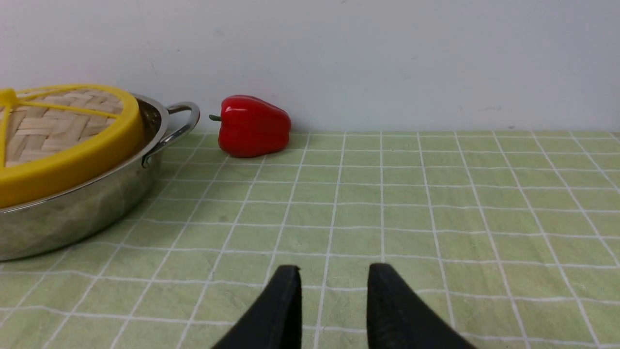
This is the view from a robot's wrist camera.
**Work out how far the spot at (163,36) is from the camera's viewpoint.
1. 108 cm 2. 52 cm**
2. 52 cm

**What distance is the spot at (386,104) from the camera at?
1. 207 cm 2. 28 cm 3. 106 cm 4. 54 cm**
4. 54 cm

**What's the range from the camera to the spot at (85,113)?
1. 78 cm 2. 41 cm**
2. 41 cm

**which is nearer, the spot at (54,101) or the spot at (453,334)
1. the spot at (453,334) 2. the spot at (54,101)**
1. the spot at (453,334)

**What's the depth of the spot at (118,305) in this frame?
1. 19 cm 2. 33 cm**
2. 33 cm

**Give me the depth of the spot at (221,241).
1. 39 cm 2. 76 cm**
1. 39 cm

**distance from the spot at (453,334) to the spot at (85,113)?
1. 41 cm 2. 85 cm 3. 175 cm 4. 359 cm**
1. 41 cm

